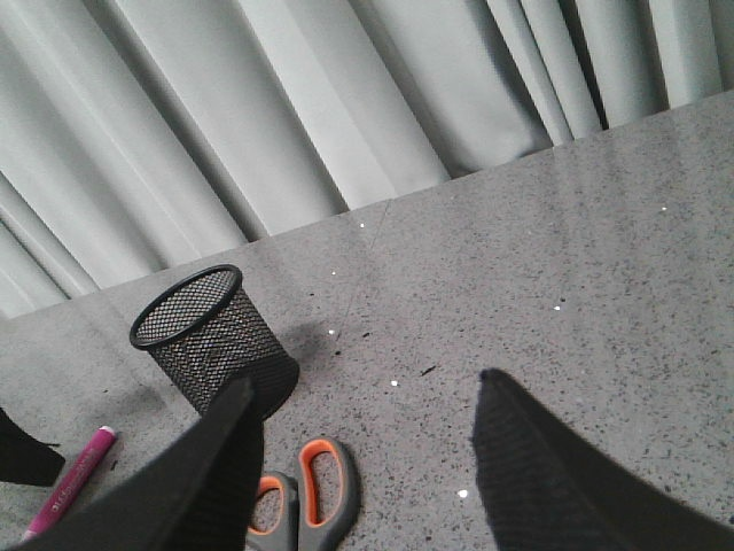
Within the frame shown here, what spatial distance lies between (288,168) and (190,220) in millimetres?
157

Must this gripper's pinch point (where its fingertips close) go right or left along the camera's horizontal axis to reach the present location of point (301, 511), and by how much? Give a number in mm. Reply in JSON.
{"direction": "left", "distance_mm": 40}

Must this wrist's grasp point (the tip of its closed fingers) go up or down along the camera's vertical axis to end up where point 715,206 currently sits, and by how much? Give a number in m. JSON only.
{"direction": "up", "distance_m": 0.071}

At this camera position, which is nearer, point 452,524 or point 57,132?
point 452,524

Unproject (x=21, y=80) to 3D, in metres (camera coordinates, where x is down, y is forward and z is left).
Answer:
(-0.221, 0.687, 0.425)

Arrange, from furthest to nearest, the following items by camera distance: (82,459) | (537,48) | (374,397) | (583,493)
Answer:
1. (537,48)
2. (82,459)
3. (374,397)
4. (583,493)

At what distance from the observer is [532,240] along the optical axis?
455 mm

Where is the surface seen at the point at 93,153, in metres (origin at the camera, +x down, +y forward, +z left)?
(-0.142, 0.730, 0.359)

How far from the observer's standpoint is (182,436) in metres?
0.088

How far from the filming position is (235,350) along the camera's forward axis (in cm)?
39.8

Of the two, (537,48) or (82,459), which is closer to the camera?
(82,459)

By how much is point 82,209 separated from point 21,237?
0.468ft

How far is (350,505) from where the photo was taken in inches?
12.10

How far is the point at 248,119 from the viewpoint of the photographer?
0.639m

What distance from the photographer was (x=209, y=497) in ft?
0.256

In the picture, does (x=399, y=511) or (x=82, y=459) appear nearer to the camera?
(x=399, y=511)

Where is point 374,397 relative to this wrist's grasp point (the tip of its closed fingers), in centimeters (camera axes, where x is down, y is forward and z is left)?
(5.9, 26.2, -0.1)

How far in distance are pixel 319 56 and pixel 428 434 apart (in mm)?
398

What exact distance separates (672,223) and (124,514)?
0.411 meters

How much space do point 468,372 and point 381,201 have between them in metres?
0.334

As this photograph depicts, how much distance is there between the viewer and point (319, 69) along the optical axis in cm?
57.7

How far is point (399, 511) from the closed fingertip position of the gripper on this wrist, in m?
0.205

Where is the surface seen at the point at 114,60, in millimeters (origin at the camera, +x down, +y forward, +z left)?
(-229, 641, 291)

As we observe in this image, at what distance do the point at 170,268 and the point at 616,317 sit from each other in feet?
2.082

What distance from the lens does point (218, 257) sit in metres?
0.739

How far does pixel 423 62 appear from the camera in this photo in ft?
1.970

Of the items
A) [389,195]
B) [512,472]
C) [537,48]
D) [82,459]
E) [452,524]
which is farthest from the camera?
[389,195]
